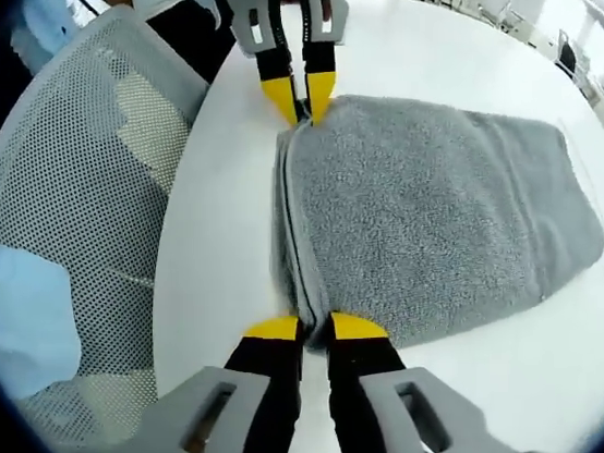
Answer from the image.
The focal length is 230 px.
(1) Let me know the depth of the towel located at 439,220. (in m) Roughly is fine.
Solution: approx. 0.12 m
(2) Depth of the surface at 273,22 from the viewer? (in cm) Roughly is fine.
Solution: approx. 11 cm
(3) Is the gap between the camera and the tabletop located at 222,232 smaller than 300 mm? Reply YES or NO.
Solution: YES
